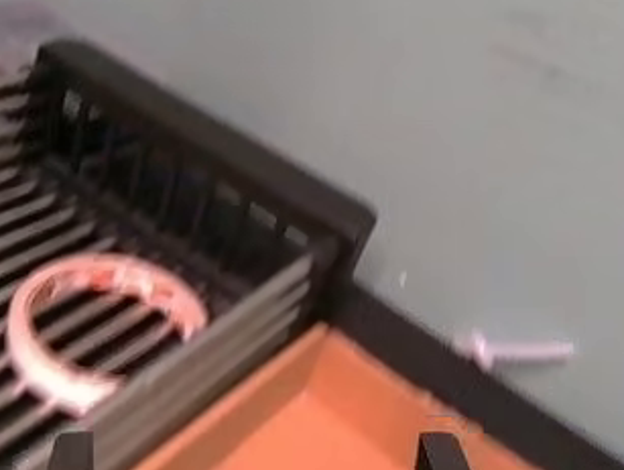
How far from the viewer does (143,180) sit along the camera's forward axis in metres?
0.430

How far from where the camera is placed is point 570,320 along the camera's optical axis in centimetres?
43.5

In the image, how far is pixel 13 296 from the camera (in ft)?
1.218

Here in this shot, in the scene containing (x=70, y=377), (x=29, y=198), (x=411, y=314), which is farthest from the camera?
(x=411, y=314)

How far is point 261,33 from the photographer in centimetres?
49.4

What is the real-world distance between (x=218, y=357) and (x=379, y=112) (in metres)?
0.207

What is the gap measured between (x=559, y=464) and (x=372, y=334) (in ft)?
0.376

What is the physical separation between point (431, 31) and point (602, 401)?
215 mm

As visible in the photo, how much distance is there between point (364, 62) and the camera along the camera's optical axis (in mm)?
458

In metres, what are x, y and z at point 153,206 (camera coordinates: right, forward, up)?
(-0.090, 0.446, 0.016)

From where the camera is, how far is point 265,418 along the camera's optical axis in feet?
1.201

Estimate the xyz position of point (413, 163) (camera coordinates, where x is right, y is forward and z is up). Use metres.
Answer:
(0.056, 0.461, 0.040)

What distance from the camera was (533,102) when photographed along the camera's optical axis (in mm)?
412

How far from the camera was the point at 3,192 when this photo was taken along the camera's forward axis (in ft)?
1.430

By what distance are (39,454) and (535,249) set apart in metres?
0.290

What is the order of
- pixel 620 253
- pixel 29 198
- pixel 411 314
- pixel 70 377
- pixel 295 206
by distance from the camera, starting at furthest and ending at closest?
pixel 411 314
pixel 29 198
pixel 620 253
pixel 295 206
pixel 70 377

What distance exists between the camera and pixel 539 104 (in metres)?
0.410

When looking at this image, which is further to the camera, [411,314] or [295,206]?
[411,314]

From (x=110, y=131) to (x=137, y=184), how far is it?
1.28 inches

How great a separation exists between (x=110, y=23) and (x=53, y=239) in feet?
0.685

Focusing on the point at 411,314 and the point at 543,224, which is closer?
the point at 543,224

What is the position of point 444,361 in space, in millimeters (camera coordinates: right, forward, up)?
(72, 455, -70)
